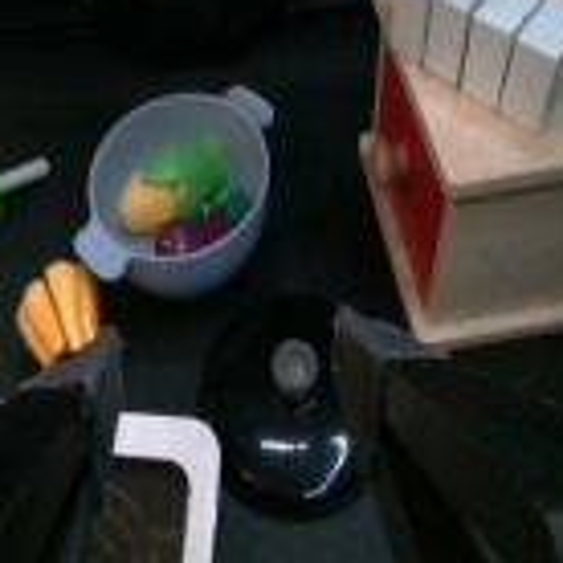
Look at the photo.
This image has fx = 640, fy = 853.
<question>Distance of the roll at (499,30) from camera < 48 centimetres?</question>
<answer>Yep</answer>
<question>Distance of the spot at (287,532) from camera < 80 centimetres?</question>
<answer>Yep</answer>
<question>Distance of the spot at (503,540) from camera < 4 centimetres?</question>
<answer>Nope</answer>
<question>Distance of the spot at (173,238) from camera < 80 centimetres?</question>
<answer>Yep</answer>
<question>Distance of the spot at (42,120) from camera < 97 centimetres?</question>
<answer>Yep</answer>
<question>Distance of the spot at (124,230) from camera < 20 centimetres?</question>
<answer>Nope</answer>
